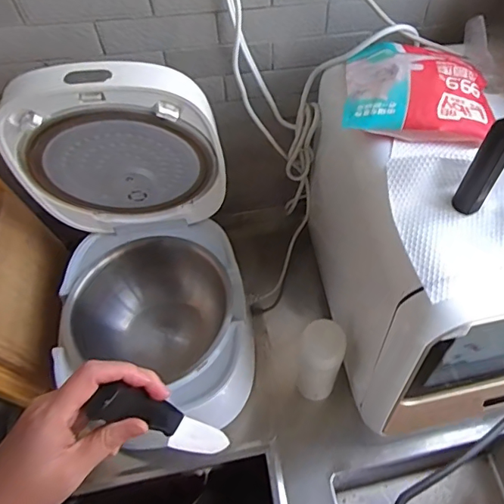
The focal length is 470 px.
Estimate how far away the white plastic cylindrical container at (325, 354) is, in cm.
72.0
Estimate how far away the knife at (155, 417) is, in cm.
40.1
